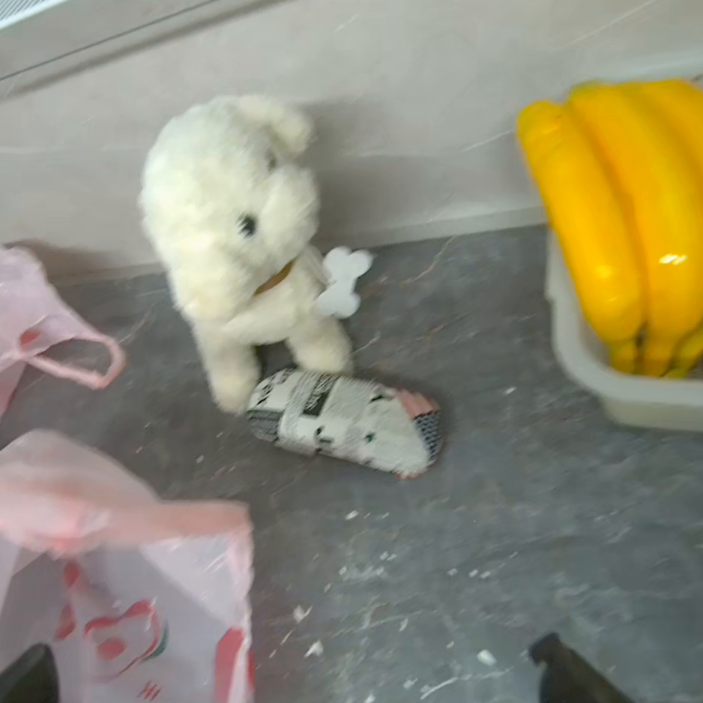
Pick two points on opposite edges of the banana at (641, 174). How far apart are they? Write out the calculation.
Physical size ≈ 14.7 cm
Edges: (618, 87), (685, 336)
Size in pixels = √((685 − 618)² + (336 − 87)²) = 258 px
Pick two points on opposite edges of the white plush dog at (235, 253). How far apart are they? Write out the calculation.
Physical size ≈ 9.3 cm
Edges: (166, 266), (310, 241)
Size in pixels = √((310 − 166)² + (266 − 241)²) = 146 px
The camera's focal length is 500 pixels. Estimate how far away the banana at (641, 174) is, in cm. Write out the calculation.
Distance from the camera = focal length × physical size / size in pixels = 500 × 14.7 / 258 = 28.5 cm
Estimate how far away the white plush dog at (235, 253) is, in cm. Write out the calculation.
Distance from the camera = focal length × physical size / size in pixels = 500 × 9.3 / 146 = 31.8 cm
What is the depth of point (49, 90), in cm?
48.3
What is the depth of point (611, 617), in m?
0.298
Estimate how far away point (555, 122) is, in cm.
30.9
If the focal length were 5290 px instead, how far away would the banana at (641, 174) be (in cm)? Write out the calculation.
Distance from the camera = focal length × physical size / size in pixels = 5290 × 14.7 / 258 = 301.4 cm
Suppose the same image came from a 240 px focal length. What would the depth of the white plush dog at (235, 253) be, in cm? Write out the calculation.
Distance from the camera = focal length × physical size / size in pixels = 240 × 9.3 / 146 = 15.3 cm
